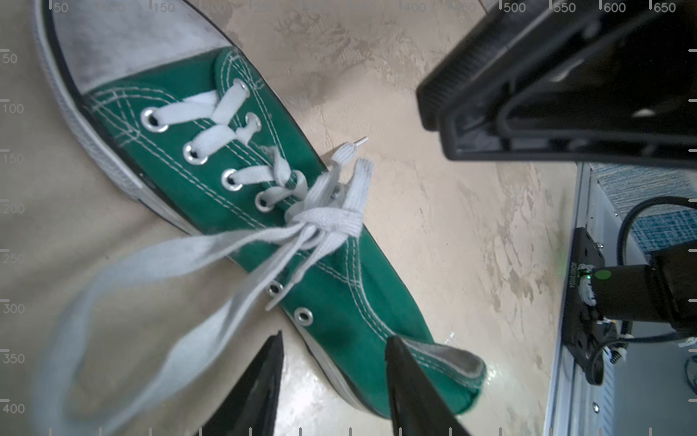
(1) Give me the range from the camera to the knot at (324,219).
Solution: 9.0 cm.
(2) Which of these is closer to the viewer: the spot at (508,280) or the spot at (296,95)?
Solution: The spot at (296,95).
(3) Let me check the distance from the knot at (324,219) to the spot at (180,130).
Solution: 7.0 cm.
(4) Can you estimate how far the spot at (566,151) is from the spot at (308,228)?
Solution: 7.8 cm.
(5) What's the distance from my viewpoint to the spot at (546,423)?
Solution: 23.2 cm.
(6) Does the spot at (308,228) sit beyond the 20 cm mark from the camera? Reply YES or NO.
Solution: NO.
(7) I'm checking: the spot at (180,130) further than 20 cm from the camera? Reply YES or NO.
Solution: NO.
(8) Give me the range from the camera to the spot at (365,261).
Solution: 13.8 cm.
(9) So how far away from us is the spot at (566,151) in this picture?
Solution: 6.4 cm.
